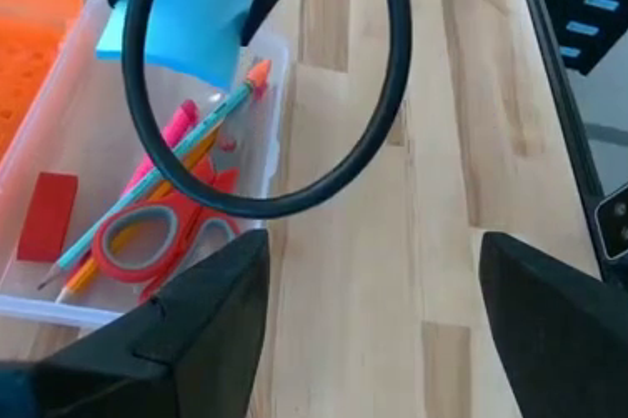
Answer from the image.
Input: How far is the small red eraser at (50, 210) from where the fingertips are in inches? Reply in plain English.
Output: I'd put it at 9.5 in.
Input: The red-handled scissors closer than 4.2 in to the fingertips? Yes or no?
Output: no
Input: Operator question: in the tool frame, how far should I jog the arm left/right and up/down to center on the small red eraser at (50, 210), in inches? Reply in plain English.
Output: The gripper should go 6.4 in left and 2.6 in down.
